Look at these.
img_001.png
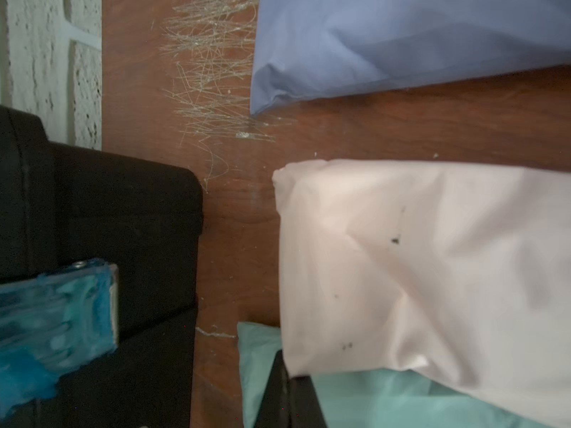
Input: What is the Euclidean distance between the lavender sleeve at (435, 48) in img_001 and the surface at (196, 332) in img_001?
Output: About 22.5 cm apart.
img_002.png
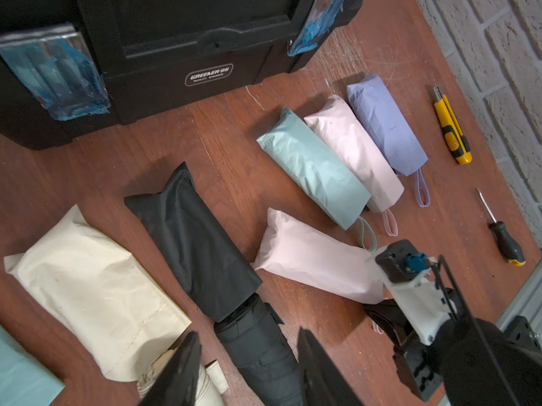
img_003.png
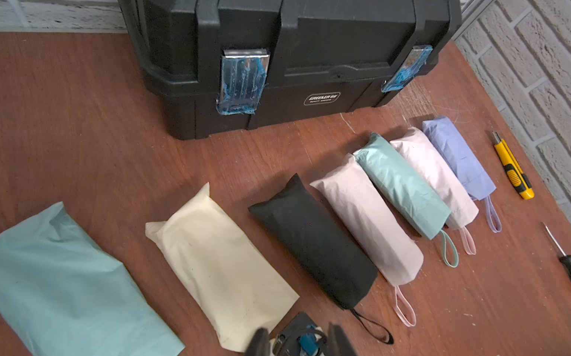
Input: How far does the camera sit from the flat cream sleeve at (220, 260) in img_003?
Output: Somewhere near 27.2 cm.
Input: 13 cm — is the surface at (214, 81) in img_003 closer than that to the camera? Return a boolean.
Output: false
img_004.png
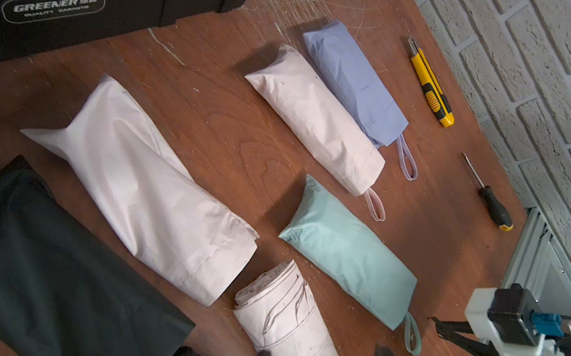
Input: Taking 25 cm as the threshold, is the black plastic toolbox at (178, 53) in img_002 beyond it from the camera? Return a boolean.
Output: false
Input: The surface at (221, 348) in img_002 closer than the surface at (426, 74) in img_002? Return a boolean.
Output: true
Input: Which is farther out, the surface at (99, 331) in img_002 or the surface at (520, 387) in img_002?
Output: It's the surface at (99, 331) in img_002.
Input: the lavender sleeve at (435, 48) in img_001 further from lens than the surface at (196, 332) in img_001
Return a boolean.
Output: false
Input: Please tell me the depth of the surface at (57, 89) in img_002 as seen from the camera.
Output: Estimated at 15.7 cm.
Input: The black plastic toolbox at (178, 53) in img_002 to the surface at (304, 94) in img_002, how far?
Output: ~23.1 cm
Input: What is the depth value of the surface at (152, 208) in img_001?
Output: It's roughly 14.4 cm from the lens.
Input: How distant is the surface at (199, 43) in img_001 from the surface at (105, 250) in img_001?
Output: Close to 15.3 cm.
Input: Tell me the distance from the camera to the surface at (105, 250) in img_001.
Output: I'd say 12.1 cm.
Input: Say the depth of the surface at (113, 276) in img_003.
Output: Roughly 24.5 cm from the viewpoint.
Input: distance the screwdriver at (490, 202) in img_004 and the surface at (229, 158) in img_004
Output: Roughly 47.8 cm in a straight line.
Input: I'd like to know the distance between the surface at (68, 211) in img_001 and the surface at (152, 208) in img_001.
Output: That's roughly 4.1 cm.
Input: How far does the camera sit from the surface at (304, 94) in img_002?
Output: Maybe 38.1 cm.
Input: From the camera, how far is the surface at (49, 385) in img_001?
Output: 9.9 cm.
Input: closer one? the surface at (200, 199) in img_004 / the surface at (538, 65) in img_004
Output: I'd say the surface at (200, 199) in img_004.
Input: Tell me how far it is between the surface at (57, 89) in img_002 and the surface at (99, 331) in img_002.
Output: About 19.9 cm apart.
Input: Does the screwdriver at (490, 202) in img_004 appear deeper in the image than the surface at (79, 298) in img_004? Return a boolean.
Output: true
